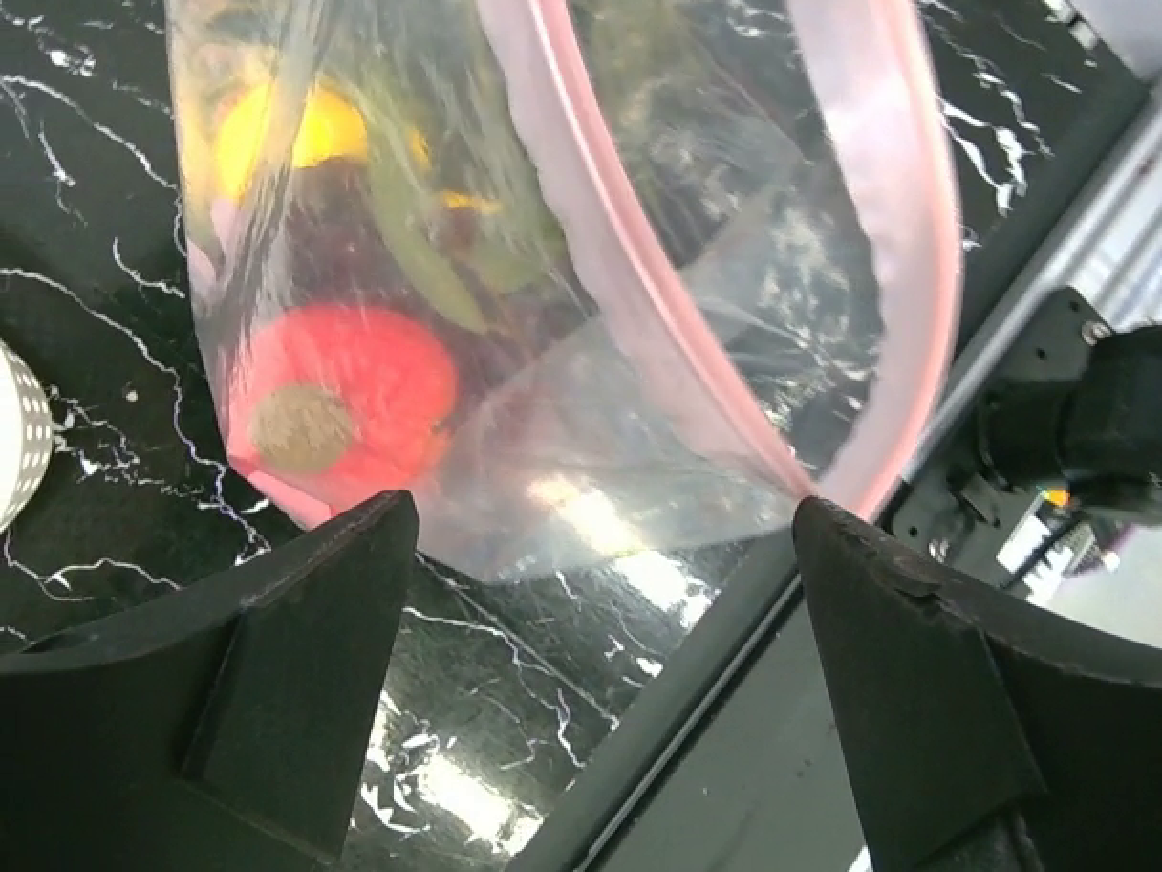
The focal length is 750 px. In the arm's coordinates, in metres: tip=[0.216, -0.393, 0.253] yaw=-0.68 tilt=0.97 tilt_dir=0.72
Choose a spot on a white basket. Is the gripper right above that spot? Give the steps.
White basket: pixel (14, 392)
Where the gripper would land: (495, 493)
Error right in the image ~ -0.180 m
Error up in the image ~ 0.036 m
Image right, in the arm's axes = (cos(yaw), sin(yaw)) = (cos(-0.68), sin(-0.68)) = (0.778, -0.629)
Image up, in the arm's axes = (-sin(yaw), cos(yaw)) = (0.629, 0.778)
Move = error right * image right + error up * image up = -0.180 * (0.778, -0.629) + 0.036 * (0.629, 0.778) = (-0.117, 0.141) m
Goal = tip + move = (0.216, -0.393) + (-0.117, 0.141) = (0.099, -0.252) m
Length of the move = sqrt((-0.117)**2 + 0.141**2) = 0.183 m
Lined up (within 0.02 m)? 0.183 >= 0.02, so no
